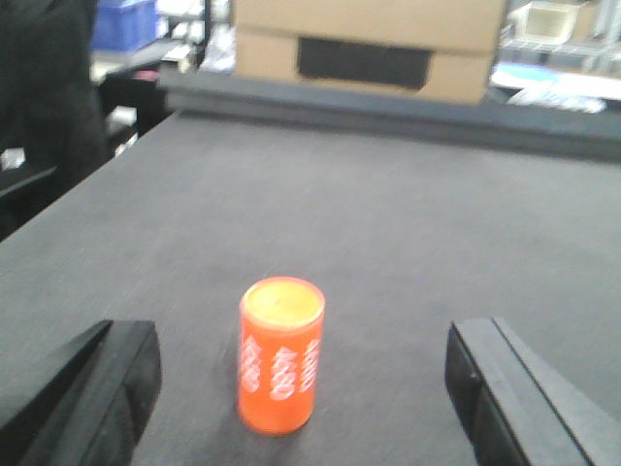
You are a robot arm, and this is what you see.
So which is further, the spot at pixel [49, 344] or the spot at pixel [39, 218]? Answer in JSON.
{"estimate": "spot at pixel [39, 218]"}
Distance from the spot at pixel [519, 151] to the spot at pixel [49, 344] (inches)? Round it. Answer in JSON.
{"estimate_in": 32}
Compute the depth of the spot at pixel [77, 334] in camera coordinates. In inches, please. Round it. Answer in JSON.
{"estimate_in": 14}
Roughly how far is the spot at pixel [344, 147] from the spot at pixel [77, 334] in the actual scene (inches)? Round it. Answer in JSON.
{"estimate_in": 21}
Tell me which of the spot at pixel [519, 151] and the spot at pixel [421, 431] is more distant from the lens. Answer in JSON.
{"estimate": "spot at pixel [519, 151]"}
